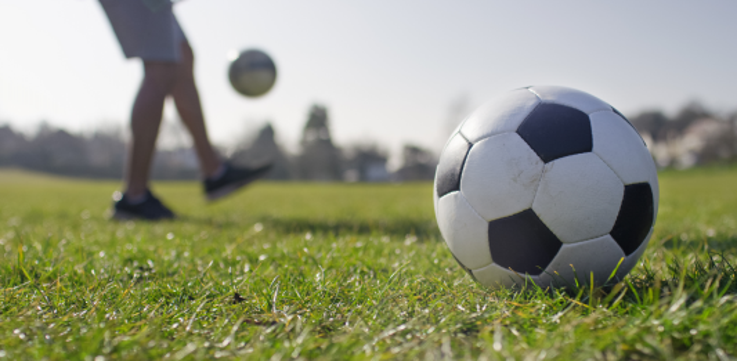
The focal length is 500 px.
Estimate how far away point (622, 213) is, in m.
0.49
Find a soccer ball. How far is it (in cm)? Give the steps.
Location: (545, 191)
Edges: (434, 188), (656, 191)
Size in the image = √((656 − 434)² + (191 − 188)²) = 222 px
Actual size ≈ 22.0 cm
Distance from the camera = focal length × actual size / size in the image = 500 × 22.0 / 222 = 49.5 cm
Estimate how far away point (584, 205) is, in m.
0.49
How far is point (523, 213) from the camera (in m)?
0.49
